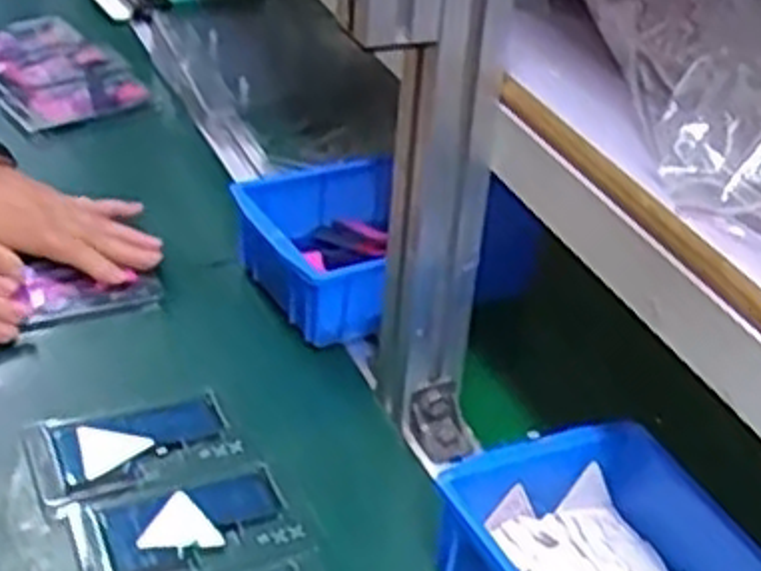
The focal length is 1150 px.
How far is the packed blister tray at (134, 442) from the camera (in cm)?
68.3
